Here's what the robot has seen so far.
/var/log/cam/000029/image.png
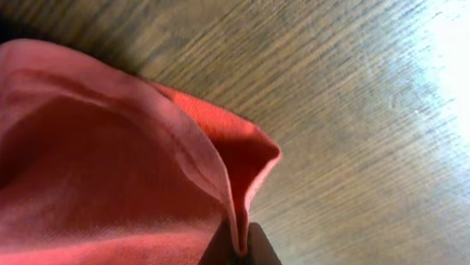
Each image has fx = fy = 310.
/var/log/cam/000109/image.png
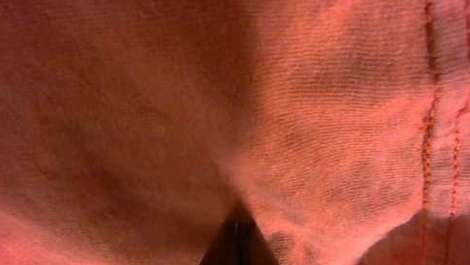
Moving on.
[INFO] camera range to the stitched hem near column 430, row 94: 2.6 inches
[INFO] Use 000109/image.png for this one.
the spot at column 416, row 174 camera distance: 3.1 inches
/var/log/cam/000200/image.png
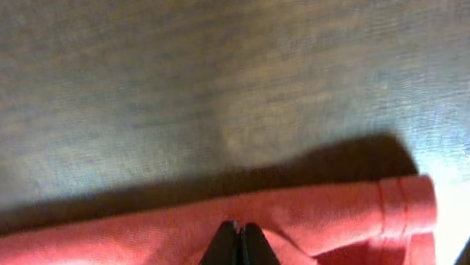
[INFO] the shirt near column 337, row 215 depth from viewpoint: 4.0 inches
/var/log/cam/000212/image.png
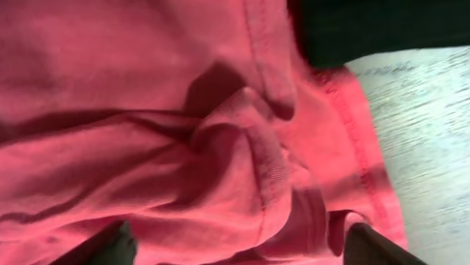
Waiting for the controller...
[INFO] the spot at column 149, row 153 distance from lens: 5.5 inches
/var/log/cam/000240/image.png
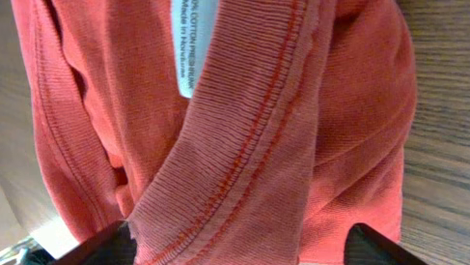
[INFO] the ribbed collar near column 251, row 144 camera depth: 3.5 inches
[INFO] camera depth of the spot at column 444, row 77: 4.1 inches
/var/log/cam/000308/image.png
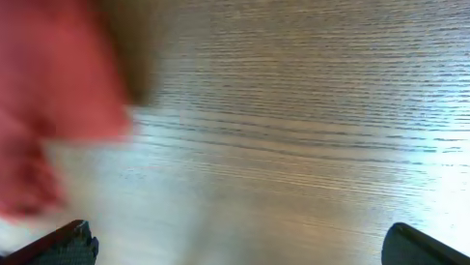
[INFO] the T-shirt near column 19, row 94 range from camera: 7.4 inches
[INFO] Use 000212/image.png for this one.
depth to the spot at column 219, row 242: 6.2 inches
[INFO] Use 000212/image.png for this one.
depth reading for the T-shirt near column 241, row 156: 5.2 inches
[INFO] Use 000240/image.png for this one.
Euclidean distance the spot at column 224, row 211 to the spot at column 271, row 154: 0.9 inches
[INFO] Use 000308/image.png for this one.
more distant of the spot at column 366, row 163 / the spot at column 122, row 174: the spot at column 122, row 174
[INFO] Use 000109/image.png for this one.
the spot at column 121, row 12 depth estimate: 2.4 inches
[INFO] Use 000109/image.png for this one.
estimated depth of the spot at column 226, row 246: 3.0 inches
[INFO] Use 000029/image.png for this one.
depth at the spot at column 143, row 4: 3.3 inches
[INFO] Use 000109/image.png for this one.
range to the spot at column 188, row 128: 3.0 inches
